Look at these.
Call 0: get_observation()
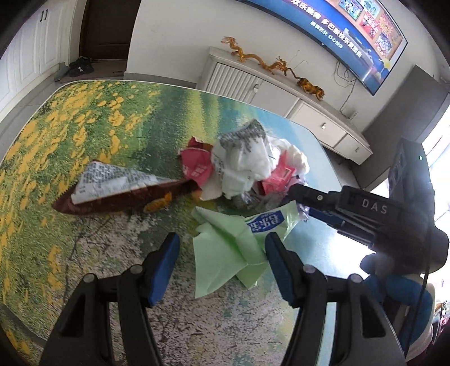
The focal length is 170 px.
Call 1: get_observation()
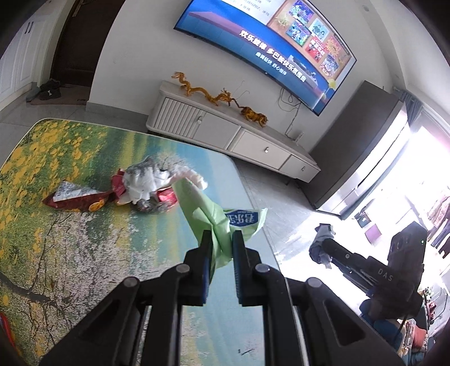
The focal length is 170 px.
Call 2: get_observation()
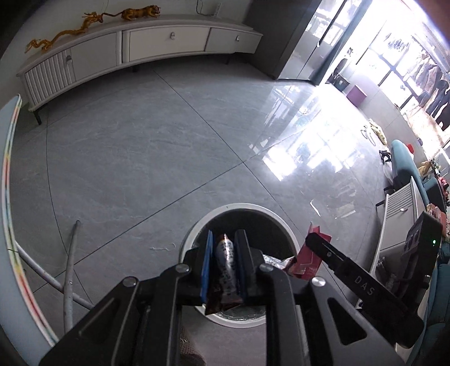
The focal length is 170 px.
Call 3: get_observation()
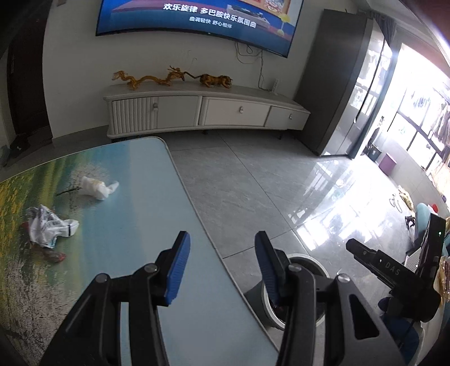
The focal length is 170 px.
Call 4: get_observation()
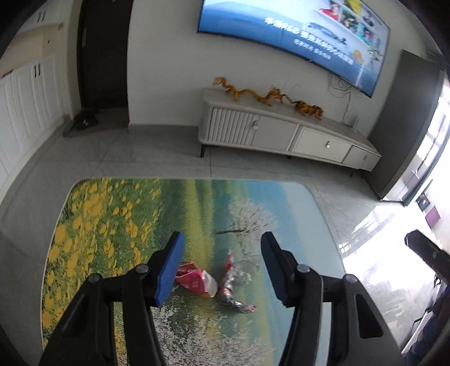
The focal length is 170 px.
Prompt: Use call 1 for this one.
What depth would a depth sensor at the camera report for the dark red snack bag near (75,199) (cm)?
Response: 16.8 centimetres

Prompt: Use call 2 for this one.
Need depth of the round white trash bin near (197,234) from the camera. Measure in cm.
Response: 29.4 centimetres

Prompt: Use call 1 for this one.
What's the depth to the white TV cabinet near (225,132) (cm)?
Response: 121.5 centimetres

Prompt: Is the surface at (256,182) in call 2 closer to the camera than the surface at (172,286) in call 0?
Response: No

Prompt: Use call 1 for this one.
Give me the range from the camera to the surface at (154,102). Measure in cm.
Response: 116.9 centimetres

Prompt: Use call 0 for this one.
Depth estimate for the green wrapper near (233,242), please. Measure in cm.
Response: 12.7 centimetres

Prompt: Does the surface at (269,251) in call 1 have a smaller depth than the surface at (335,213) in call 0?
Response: No

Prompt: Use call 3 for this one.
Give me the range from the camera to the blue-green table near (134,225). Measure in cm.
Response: 22.5 centimetres

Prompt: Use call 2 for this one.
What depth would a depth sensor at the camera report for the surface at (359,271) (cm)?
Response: 9.1 centimetres

